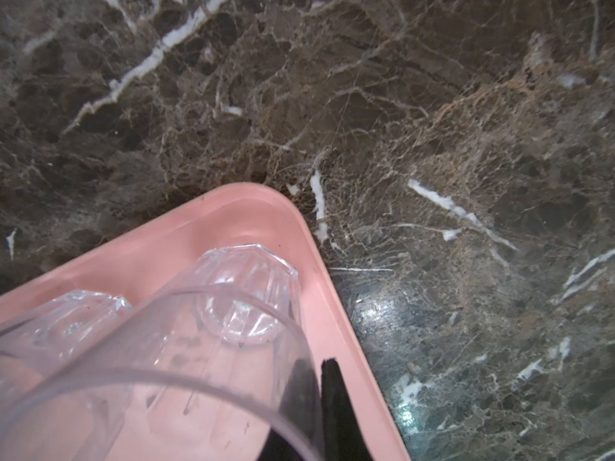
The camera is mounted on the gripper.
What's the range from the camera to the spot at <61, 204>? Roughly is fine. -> about 14 cm
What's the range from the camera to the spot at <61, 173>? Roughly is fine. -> about 14 cm
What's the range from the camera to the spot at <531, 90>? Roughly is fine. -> about 14 cm
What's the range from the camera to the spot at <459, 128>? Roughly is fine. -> about 14 cm
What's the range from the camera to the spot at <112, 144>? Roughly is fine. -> about 14 cm
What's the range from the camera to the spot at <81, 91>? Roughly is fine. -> about 13 cm
